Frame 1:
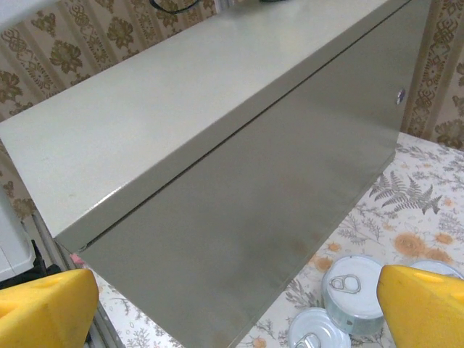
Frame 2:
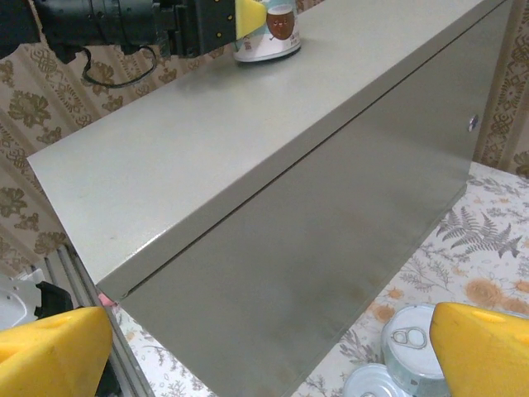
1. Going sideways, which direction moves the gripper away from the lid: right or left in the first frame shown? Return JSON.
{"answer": "left"}
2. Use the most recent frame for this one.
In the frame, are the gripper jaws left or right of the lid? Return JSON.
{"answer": "left"}
